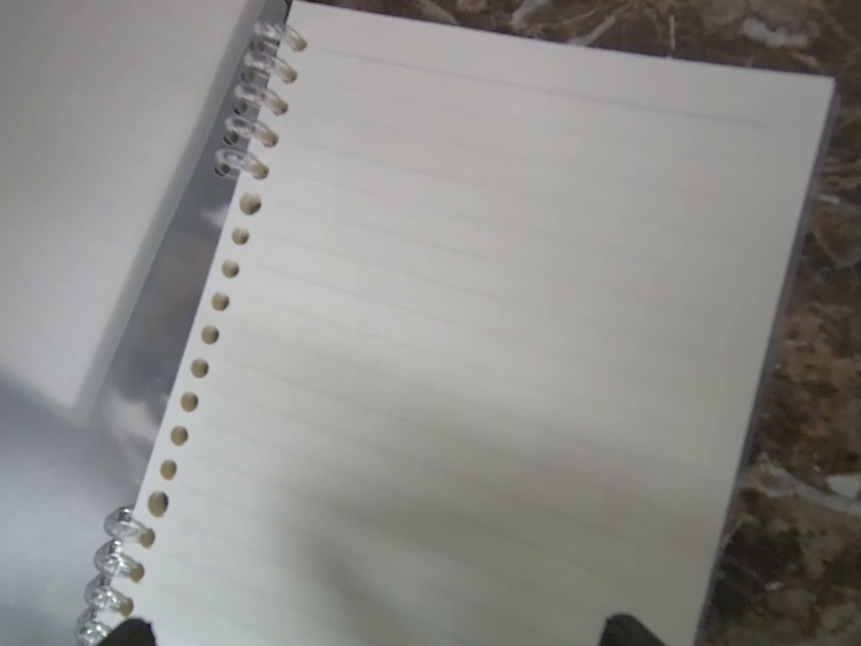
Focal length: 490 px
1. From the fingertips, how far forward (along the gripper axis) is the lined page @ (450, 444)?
Approximately 0.04 m
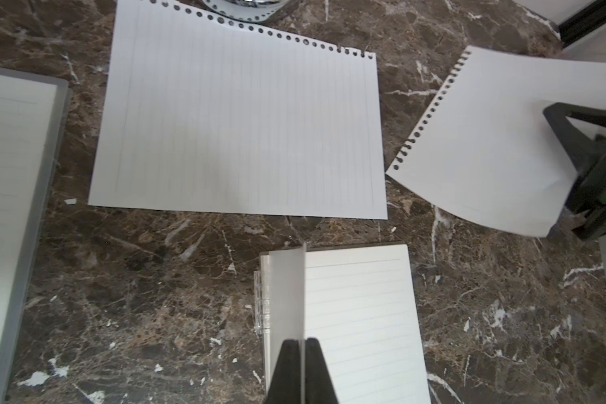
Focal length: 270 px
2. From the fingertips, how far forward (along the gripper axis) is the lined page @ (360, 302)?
Approximately 0.12 m
